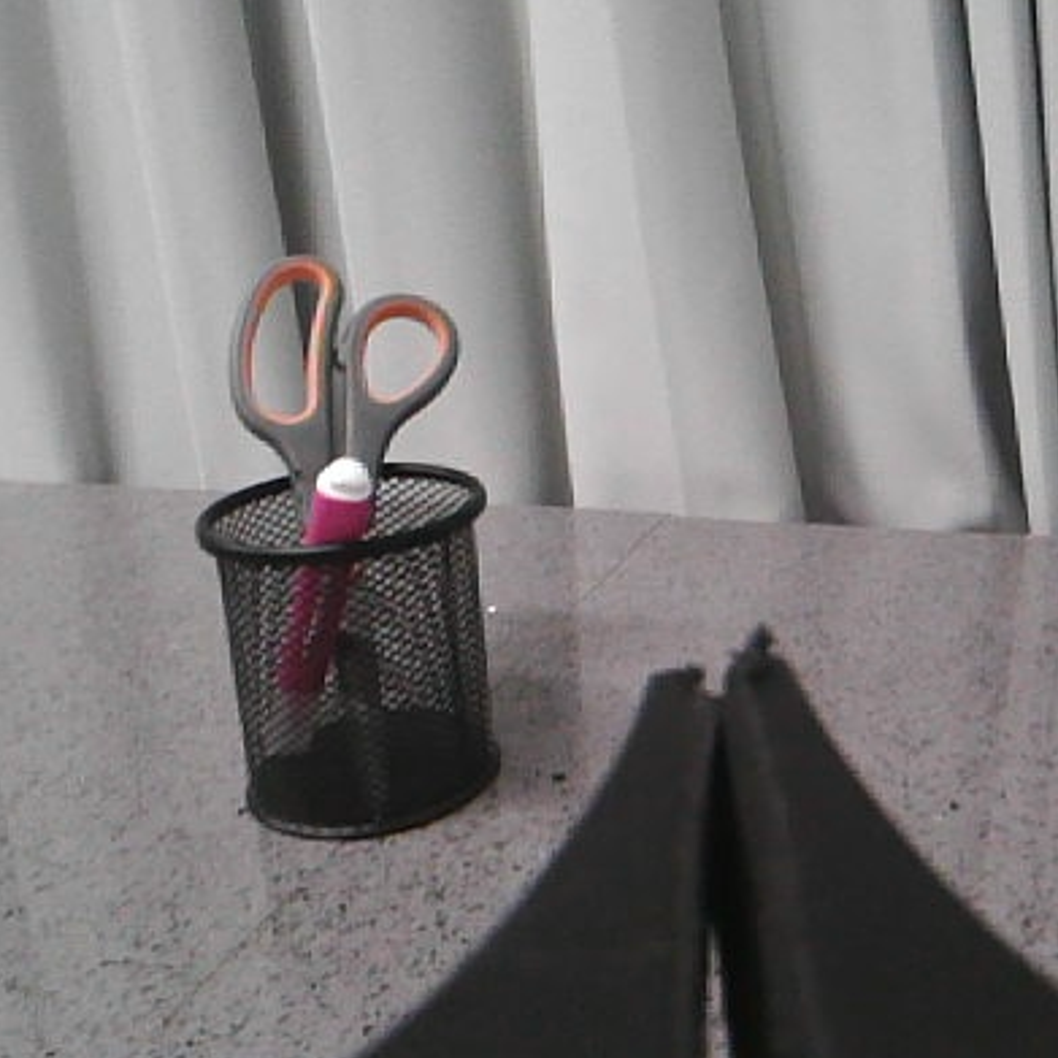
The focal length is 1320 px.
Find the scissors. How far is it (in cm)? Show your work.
Location: (345, 418)
Edge pixels: (241, 312), (397, 429)
Span in the image = sqrt((397 - 241)^2 + (429 - 312)^2) = 195 px
True span: about 7.2 cm
Depth = focal length * true span / span in the image = 1320 * 7.2 / 195 = 48.7 cm
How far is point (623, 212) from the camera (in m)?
0.67
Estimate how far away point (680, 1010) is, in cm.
6.6
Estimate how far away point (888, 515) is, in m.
0.72
